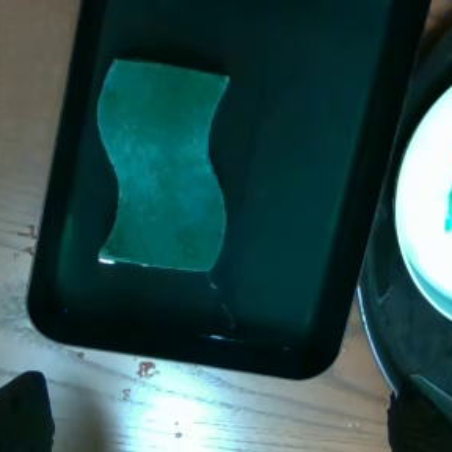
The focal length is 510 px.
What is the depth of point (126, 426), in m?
0.344
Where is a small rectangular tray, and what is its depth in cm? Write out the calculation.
Position in the image: (286, 13)
Opposite edges: (63, 108), (384, 166)
Apparent size = √((384 - 63)² + (166 - 108)²) = 326 px
True size ≈ 19.4 cm
Depth = focal length × true size / apparent size = 510 × 19.4 / 326 = 30.3 cm
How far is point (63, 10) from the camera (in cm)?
29.8
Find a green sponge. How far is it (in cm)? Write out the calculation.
Position in the image: (160, 99)
Opposite edges: (159, 267), (163, 64)
Apparent size = √((163 - 159)² + (267 - 64)²) = 203 px
True size ≈ 11.4 cm
Depth = focal length × true size / apparent size = 510 × 11.4 / 203 = 28.6 cm
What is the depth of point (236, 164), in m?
0.324
